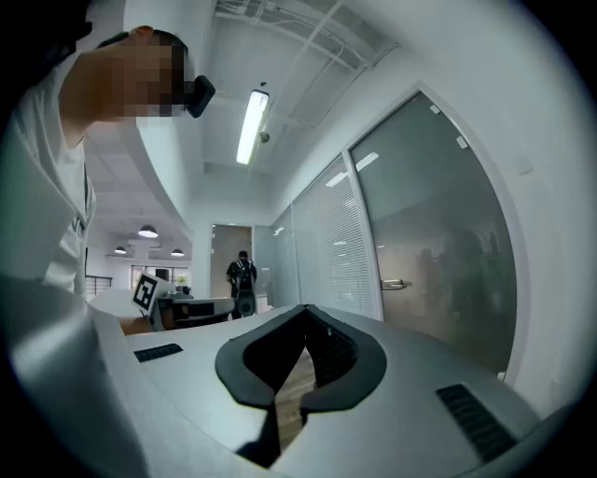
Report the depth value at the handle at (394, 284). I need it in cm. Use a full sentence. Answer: The camera is separated from the handle at (394, 284) by 81.8 centimeters.
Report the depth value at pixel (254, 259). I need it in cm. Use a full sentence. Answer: The camera is separated from pixel (254, 259) by 274.5 centimeters.
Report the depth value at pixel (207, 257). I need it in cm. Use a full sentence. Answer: The camera is separated from pixel (207, 257) by 242.6 centimeters.
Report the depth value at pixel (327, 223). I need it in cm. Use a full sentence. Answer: The camera is separated from pixel (327, 223) by 142.5 centimeters.
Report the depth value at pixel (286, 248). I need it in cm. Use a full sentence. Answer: The camera is separated from pixel (286, 248) by 227.3 centimeters.
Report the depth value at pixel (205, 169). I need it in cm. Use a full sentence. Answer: The camera is separated from pixel (205, 169) by 273.8 centimeters.
